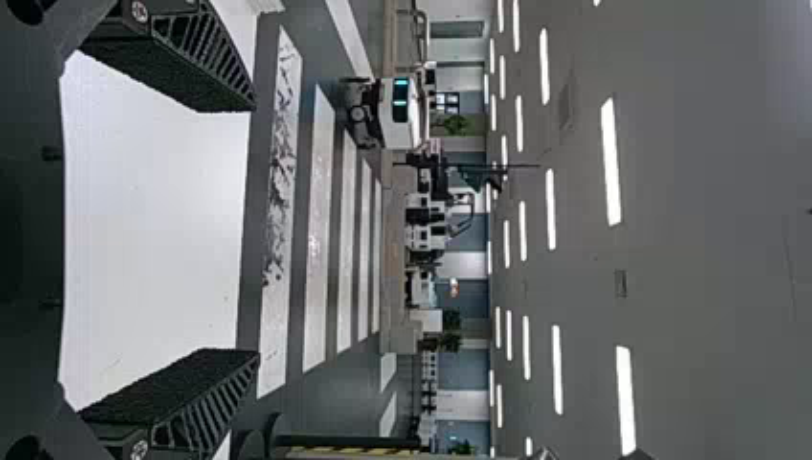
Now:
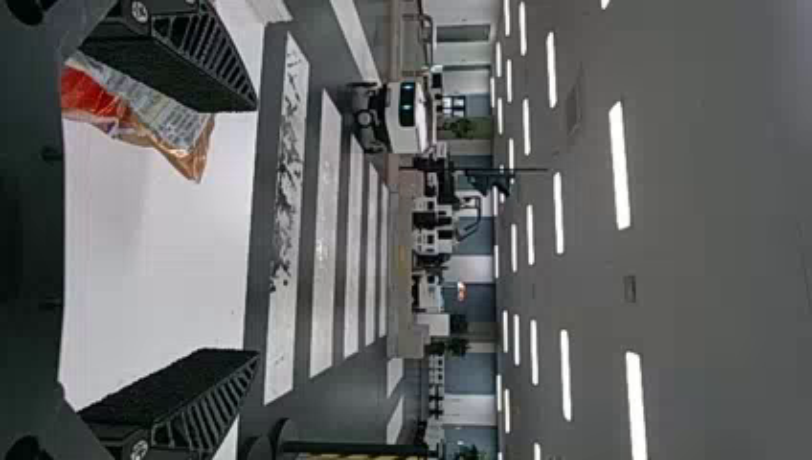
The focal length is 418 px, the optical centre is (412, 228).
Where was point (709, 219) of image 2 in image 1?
[698, 215]
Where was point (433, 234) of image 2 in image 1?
[426, 231]
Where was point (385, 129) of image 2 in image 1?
[378, 124]
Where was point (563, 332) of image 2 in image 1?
[555, 328]
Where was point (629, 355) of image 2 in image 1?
[619, 349]
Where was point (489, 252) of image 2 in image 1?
[482, 248]
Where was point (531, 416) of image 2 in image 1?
[523, 411]
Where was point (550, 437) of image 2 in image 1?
[542, 432]
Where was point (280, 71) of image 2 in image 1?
[273, 65]
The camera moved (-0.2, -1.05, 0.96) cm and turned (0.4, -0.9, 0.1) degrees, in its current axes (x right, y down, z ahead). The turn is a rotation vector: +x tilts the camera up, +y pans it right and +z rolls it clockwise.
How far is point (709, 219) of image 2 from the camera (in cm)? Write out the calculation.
Match in image 1: (698, 215)
Lens distortion: small
Without the rotation = (698, 215) rotated by (-0.4, 0.9, -0.1) degrees = (708, 217)
Parallax in y = 217 - 219 = -2 px, too small to triangulate
Depth by eye ≈ 268.2 cm
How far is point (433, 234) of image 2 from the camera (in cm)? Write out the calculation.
Match in image 1: (426, 231)
Lens distortion: small
Without the rotation = (426, 231) rotated by (-0.4, 0.9, -0.1) degrees = (433, 234)
Parallax in x = 433 - 433 = 0 px, too small to triangulate
Depth by eye ≈ 941.8 cm
